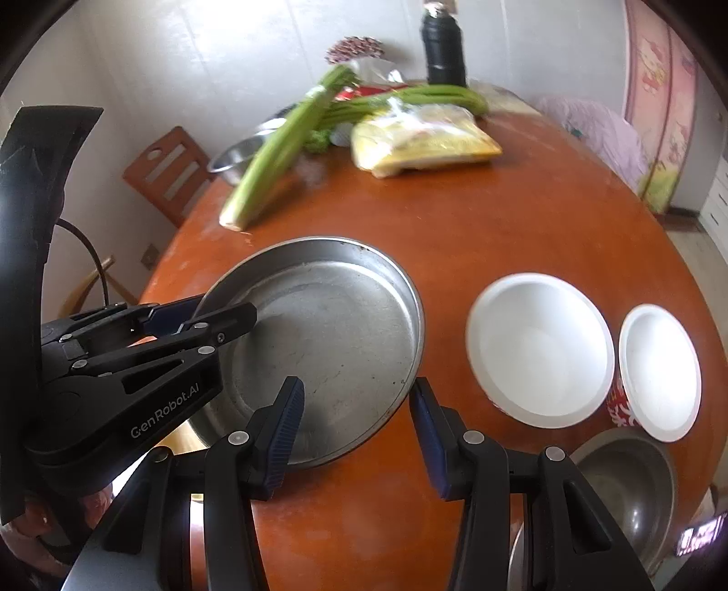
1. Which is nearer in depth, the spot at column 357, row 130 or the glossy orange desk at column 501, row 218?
glossy orange desk at column 501, row 218
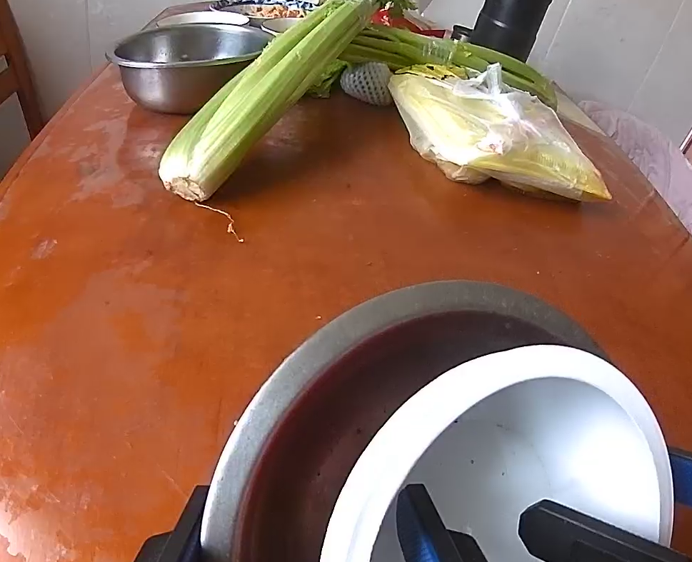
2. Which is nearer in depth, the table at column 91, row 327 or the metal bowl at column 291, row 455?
metal bowl
